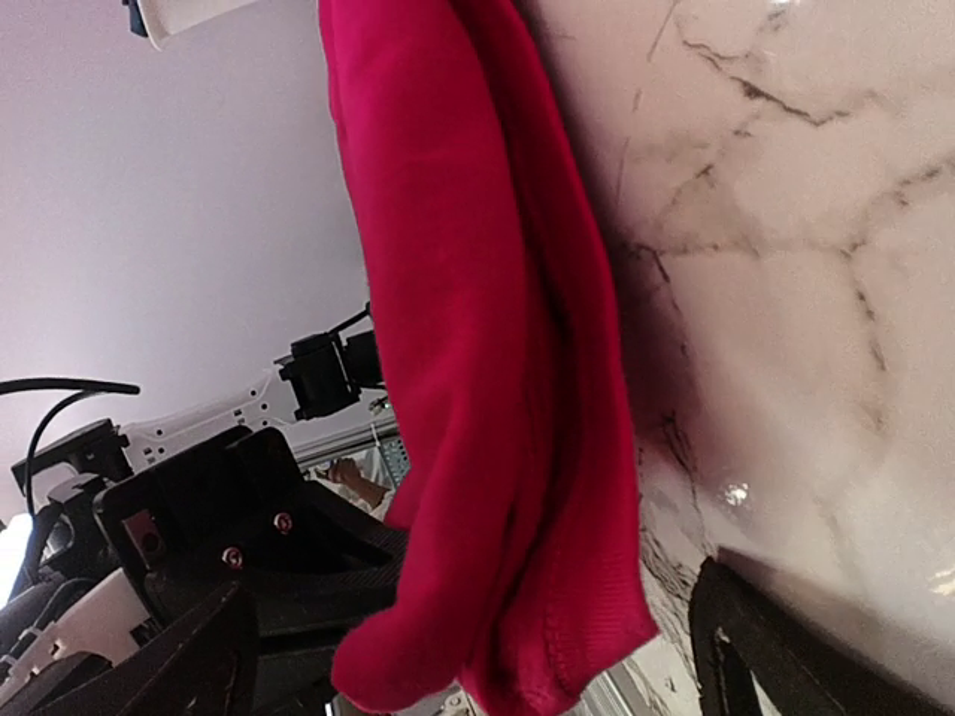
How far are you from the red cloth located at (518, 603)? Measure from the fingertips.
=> The separation between the fingertips and the red cloth located at (518, 603) measures 0.014 m.
